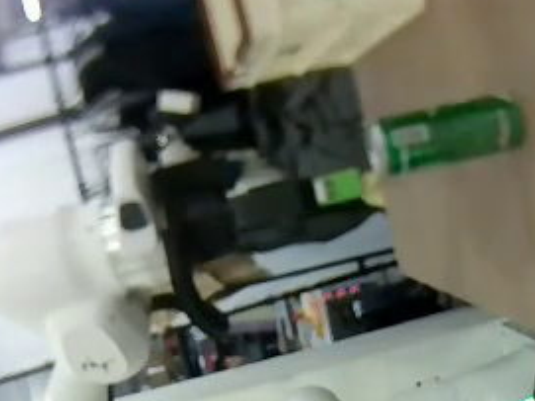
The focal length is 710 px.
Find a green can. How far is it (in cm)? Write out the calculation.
Position in the image: (484, 125)
Opposite edges: (439, 106), (451, 162)
Size in the image = √((451 - 439)² + (162 - 106)²) = 57 px
True size ≈ 4.9 cm
Depth = focal length × true size / size in the image = 710 × 4.9 / 57 = 61.0 cm
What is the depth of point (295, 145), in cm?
197.2
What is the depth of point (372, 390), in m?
2.130
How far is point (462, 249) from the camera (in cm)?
83.4
